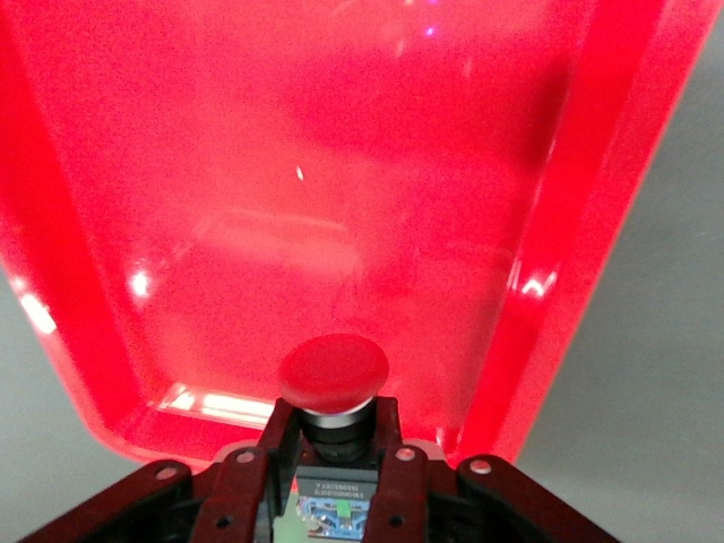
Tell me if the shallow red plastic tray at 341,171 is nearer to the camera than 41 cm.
Yes.
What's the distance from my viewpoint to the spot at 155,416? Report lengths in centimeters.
31 cm.
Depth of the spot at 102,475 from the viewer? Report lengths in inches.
15 in.
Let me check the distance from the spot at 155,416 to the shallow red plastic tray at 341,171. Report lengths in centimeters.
23 cm.
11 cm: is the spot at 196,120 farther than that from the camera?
Yes.
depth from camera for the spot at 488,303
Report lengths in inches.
9 in.
